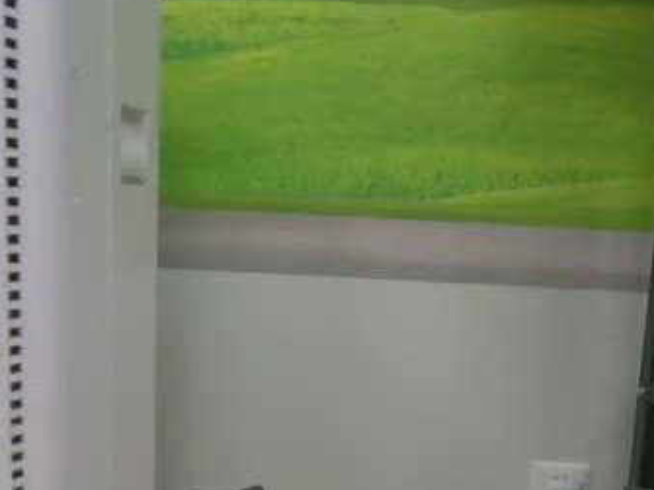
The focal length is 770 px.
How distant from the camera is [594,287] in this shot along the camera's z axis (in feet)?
3.476

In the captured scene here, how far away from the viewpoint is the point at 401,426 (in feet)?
3.605

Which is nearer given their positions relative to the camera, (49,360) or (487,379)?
(49,360)

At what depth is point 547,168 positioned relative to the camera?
3.470ft

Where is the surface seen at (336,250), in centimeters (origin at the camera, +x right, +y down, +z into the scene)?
(1.5, 1.0, 109.3)

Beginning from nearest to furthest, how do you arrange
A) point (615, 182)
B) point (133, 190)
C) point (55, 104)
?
point (55, 104) → point (133, 190) → point (615, 182)

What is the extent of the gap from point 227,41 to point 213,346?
1.383ft

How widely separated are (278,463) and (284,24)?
61.9 centimetres

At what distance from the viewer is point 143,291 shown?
0.821 metres

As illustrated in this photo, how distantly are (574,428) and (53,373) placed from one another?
0.753m

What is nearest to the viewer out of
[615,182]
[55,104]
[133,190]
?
[55,104]

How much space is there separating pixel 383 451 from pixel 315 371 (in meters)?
0.155

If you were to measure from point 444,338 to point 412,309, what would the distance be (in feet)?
0.202

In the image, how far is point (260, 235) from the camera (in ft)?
3.618

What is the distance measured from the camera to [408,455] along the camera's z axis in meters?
1.100

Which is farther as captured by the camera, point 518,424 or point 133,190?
point 518,424

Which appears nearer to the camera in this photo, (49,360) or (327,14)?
(49,360)

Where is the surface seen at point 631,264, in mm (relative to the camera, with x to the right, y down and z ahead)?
(430, 27, 1053)

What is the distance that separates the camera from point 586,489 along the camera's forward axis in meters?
1.074

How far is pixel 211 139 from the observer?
3.615ft

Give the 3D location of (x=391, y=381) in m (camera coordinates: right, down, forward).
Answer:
(0.093, 0.198, 1.096)

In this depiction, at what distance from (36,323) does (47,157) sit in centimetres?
12.5

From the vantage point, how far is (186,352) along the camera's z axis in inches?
44.24
